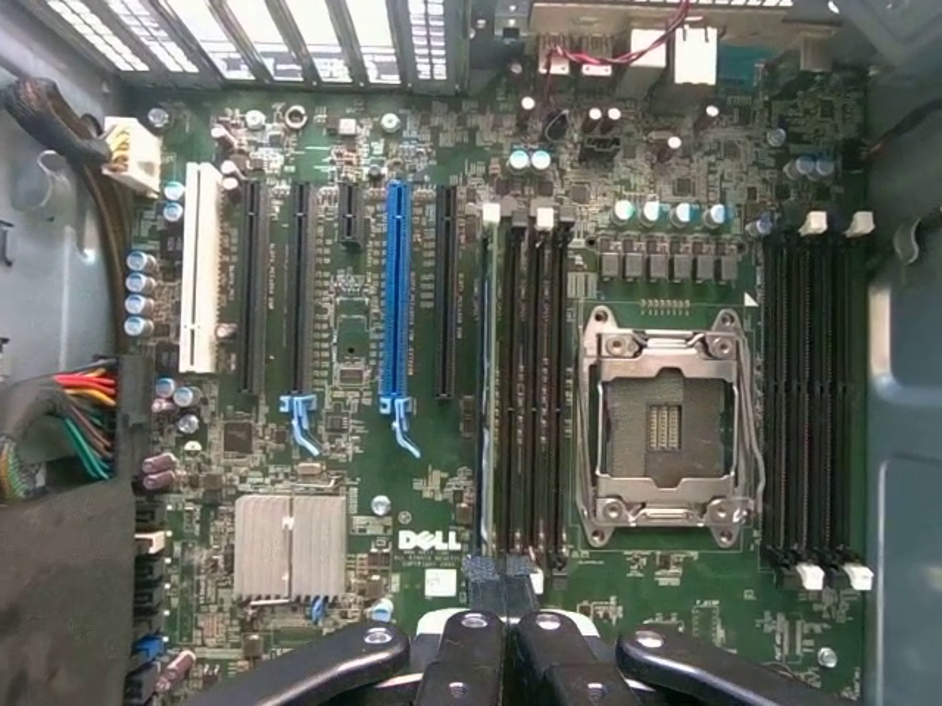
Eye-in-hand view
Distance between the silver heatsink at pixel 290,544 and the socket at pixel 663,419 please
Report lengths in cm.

16.6 cm

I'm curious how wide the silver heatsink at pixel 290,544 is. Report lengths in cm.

4.4 cm

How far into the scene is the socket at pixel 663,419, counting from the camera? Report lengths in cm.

24.9 cm

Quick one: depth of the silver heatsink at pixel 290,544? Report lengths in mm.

239 mm

